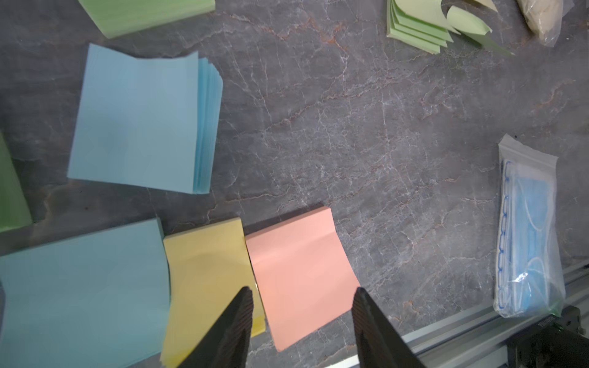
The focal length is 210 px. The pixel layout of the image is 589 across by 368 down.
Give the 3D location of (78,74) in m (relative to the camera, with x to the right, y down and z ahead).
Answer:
(-0.140, -0.064, 0.130)

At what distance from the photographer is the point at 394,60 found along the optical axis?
8.89 inches

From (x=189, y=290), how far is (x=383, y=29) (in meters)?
0.289

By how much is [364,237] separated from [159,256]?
175 mm

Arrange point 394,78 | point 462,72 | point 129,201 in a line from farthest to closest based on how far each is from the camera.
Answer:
1. point 462,72
2. point 394,78
3. point 129,201

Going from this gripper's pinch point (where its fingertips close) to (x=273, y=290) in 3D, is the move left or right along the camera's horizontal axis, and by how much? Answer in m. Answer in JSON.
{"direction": "left", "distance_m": 0.020}

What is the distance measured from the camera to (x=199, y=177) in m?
0.129

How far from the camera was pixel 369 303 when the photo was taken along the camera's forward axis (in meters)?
0.078

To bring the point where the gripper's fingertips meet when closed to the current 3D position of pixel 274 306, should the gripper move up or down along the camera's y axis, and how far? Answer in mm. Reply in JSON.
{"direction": "down", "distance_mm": 40}

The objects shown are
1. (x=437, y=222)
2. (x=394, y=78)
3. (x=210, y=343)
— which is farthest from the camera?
(x=437, y=222)

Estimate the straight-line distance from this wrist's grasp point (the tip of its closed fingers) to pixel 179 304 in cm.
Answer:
9.5

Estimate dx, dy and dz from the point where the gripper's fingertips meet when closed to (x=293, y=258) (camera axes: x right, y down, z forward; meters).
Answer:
(-0.005, 0.008, 0.073)

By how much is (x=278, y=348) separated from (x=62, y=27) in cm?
24.8

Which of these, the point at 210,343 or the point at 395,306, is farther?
the point at 395,306

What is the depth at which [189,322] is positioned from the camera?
0.451 ft

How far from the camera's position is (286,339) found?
15.9 cm

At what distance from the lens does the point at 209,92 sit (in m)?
0.128

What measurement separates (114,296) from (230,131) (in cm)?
12.8

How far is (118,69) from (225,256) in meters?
0.132

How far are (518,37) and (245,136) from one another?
0.452 meters

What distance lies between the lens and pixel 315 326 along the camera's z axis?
0.168 m

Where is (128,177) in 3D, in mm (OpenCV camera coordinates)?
(-105, -3, 127)

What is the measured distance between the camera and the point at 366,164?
0.210 metres

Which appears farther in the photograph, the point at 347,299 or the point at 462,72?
the point at 462,72

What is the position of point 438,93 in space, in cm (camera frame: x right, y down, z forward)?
(17.0, -10.1, 25.1)

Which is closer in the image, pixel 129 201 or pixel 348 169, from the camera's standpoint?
pixel 129 201

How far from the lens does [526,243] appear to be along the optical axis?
0.965ft
